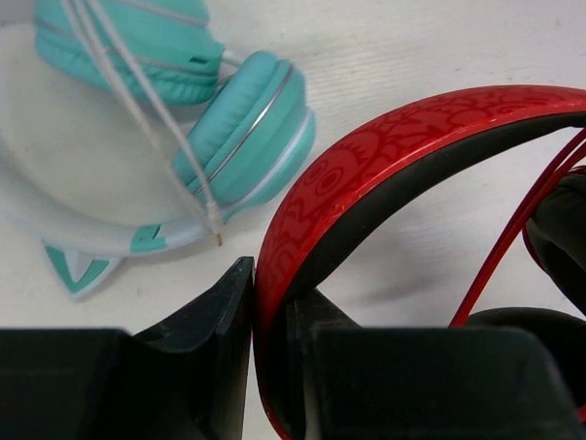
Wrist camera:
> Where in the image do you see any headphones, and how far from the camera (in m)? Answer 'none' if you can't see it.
column 388, row 148, 0.10 metres
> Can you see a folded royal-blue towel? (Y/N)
N
